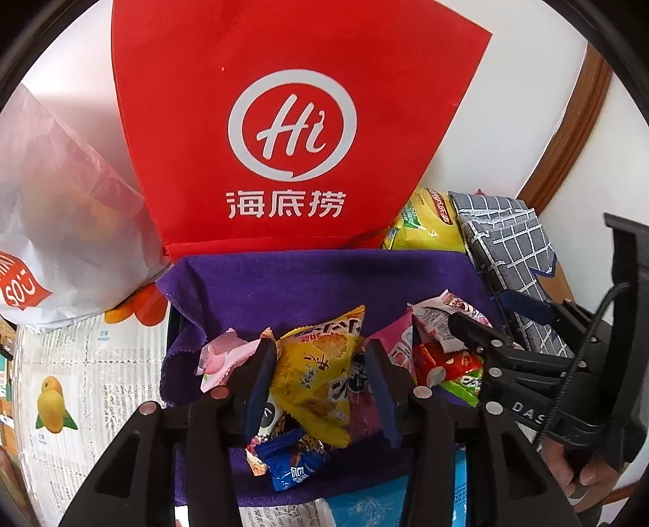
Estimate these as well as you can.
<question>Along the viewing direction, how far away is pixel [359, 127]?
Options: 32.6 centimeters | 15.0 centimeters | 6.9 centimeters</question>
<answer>15.0 centimeters</answer>
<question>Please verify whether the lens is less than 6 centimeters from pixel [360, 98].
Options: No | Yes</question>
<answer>No</answer>
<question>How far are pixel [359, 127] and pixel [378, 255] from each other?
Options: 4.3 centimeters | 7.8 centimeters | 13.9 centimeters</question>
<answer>13.9 centimeters</answer>
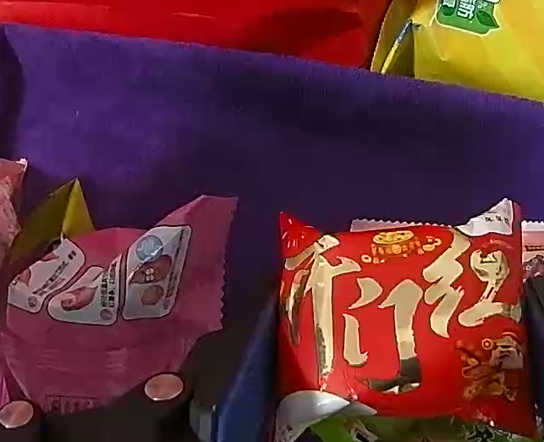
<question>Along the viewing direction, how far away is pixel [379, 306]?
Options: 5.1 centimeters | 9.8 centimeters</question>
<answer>9.8 centimeters</answer>
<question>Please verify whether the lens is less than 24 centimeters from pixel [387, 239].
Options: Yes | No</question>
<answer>Yes</answer>
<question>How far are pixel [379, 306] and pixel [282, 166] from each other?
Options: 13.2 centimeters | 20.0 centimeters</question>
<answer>13.2 centimeters</answer>
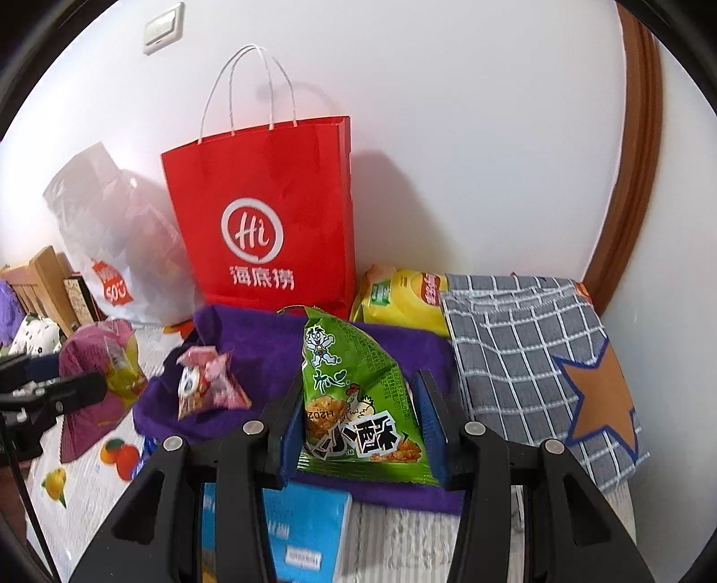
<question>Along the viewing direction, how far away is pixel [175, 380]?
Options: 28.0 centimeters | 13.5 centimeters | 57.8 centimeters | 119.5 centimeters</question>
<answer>28.0 centimeters</answer>
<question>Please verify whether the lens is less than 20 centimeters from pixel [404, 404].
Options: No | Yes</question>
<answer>Yes</answer>
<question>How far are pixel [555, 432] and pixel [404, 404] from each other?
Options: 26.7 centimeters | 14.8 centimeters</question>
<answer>26.7 centimeters</answer>
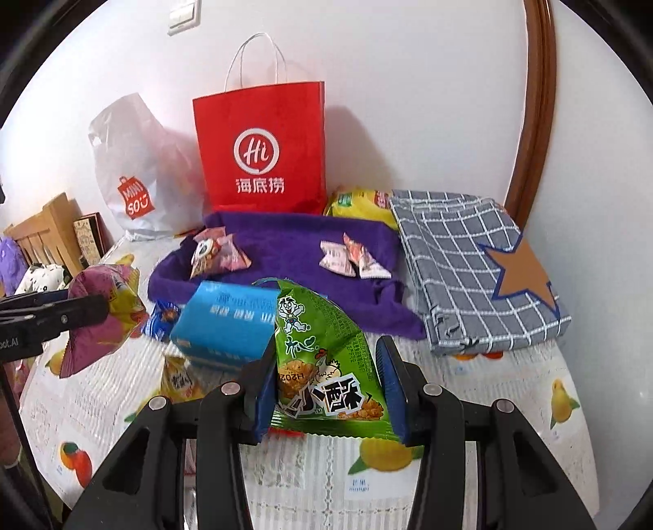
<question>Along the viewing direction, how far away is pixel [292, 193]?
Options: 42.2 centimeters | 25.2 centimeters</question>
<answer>42.2 centimeters</answer>
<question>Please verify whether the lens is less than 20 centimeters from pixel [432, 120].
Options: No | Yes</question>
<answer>No</answer>
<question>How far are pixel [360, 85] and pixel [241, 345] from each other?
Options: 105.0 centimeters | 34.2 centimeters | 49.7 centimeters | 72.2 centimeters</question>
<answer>49.7 centimeters</answer>
